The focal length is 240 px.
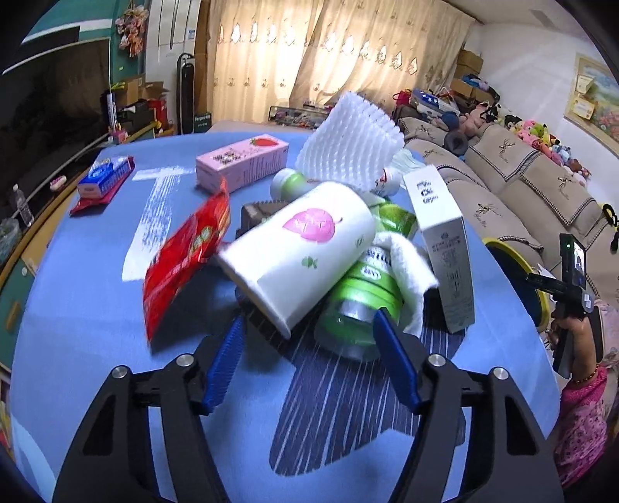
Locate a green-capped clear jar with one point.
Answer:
[360,310]

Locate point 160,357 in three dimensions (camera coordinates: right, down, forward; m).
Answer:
(-0.100, 0.070, 0.129)

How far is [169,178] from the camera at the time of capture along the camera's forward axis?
0.886 feet

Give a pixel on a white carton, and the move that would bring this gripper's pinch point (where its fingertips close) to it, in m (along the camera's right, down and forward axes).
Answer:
(445,248), offset (0.091, -0.039, 0.007)

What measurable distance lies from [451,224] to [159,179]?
332mm

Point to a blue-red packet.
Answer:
(105,182)

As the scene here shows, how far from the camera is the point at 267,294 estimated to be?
0.10 metres

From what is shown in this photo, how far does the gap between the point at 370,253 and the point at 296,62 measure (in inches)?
109.16

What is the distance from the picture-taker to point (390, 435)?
0.12m

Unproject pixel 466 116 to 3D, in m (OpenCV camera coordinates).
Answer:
(1.599, -1.387, 1.687)

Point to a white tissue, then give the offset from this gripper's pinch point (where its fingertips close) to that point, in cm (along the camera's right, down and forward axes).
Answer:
[406,267], offset (5.8, -2.7, 0.0)

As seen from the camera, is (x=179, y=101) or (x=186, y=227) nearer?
(x=186, y=227)

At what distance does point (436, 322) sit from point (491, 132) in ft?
7.34

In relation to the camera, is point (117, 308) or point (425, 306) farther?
point (425, 306)

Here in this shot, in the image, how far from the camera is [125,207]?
22.1 cm

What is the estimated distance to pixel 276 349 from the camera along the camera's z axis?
0.15 metres

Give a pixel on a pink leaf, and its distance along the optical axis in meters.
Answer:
(311,224), 0.121 meters

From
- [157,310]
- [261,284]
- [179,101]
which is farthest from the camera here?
[179,101]

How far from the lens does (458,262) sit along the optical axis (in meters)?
0.14

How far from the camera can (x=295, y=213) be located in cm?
12.5

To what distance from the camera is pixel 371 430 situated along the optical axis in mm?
120

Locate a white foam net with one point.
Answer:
(352, 143)

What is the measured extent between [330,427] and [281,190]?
0.21 meters
